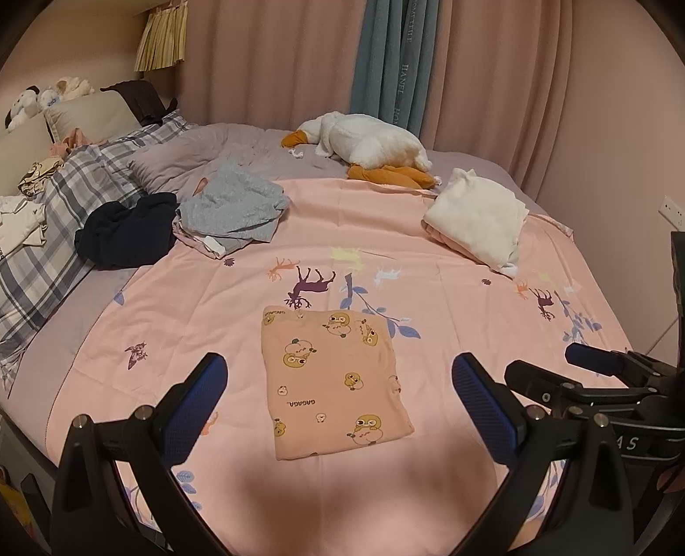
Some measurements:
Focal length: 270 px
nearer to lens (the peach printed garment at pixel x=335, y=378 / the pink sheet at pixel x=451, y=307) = The peach printed garment.
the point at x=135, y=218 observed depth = 47.9 cm.
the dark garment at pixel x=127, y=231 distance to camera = 46.3 cm.
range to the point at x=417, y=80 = 101.9 cm.
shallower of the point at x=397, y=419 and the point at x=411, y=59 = The point at x=397, y=419.
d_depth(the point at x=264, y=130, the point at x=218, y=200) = 55.8 cm.
